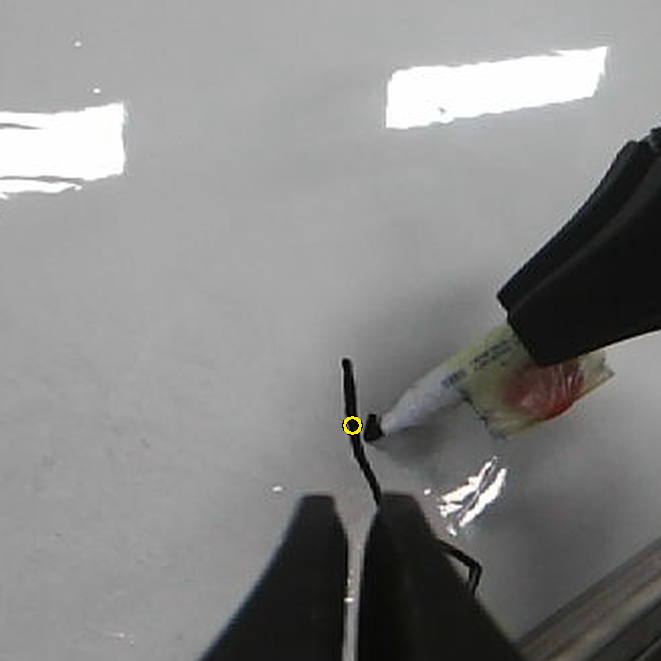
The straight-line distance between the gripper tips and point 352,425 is 21.6 cm.
